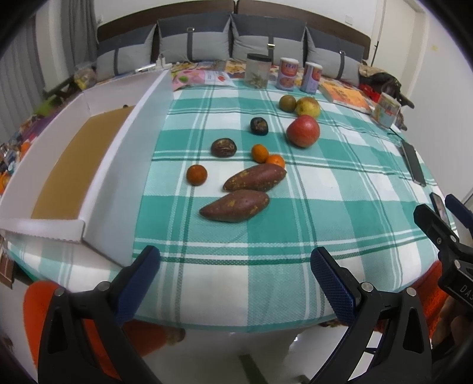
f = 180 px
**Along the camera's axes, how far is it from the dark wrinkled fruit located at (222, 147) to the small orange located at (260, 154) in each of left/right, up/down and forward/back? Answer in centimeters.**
right by 6.3 cm; down by 1.4 cm; back by 1.0 cm

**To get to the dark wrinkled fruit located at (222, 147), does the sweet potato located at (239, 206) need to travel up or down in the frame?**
up

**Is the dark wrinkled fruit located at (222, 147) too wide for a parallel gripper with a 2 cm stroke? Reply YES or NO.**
YES

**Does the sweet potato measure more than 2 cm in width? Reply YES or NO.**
YES

